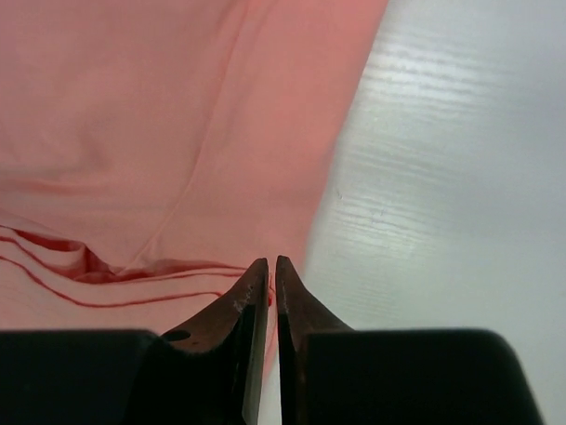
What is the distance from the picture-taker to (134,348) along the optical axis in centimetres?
3.3

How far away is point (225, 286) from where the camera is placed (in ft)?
0.666

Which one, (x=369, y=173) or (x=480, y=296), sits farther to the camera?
(x=480, y=296)

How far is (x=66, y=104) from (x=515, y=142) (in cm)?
21.4

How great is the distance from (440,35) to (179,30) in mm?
114

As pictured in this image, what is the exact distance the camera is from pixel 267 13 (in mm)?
158

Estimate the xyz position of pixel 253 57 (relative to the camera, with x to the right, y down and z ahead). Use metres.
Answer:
(-0.013, -0.069, 0.163)

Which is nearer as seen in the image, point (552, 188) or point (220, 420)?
point (220, 420)

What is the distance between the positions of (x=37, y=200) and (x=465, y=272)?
23.2 centimetres

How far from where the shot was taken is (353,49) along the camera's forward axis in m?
0.163

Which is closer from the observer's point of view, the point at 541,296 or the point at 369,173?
the point at 369,173

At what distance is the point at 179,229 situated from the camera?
0.633 ft

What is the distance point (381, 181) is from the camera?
18.5 centimetres

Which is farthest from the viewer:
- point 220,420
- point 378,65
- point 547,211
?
point 547,211

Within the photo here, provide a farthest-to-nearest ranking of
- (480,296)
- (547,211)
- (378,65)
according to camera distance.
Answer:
(480,296) → (547,211) → (378,65)

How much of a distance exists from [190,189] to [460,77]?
0.137 meters

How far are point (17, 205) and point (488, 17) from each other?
244 mm

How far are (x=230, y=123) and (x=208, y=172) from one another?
2.6 centimetres

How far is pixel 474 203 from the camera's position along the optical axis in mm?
187

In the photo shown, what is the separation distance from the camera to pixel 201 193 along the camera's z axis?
18.5 cm

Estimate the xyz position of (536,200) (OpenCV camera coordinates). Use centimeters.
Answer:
(13.0, -0.6, 18.5)

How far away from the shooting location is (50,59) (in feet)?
0.541

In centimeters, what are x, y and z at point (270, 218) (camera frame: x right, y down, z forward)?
(-0.6, 0.3, 19.0)
